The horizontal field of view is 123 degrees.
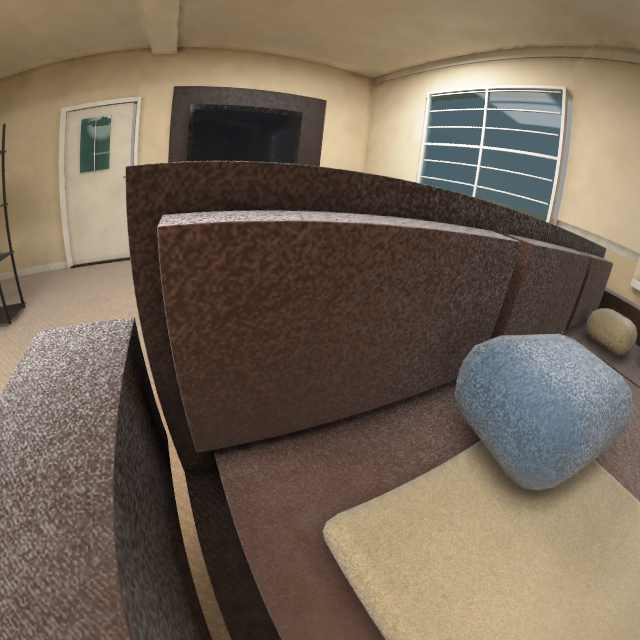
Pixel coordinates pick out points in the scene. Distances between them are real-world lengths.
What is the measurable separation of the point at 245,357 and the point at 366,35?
3.51 metres

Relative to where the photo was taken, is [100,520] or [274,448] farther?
[274,448]

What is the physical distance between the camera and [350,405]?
1.766ft

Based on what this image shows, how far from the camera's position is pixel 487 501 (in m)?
0.34

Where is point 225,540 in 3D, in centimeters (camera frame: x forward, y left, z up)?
(44.3, 18.1, -42.2)

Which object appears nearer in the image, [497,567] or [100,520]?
[100,520]

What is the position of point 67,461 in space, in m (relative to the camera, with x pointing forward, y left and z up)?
(0.209, 0.266, -0.149)

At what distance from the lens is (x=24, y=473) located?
173mm

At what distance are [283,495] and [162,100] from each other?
13.156 ft

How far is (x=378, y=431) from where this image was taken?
550 mm

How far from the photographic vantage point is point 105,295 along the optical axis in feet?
7.44

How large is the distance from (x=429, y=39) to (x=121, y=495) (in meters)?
3.66

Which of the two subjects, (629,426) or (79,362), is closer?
(79,362)

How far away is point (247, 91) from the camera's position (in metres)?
2.89

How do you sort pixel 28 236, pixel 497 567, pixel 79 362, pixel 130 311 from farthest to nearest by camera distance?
1. pixel 28 236
2. pixel 130 311
3. pixel 79 362
4. pixel 497 567

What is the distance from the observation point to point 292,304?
1.263 feet

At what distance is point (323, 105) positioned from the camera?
3.35m

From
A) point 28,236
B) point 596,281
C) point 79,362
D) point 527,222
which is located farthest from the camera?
point 28,236

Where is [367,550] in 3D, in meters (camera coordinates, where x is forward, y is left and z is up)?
(0.286, -0.058, -0.281)

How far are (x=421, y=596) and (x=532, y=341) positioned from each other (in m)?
0.44

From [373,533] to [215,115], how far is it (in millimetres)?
3929

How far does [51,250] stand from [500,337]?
4462 mm

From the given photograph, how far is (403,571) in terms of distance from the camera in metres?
0.26
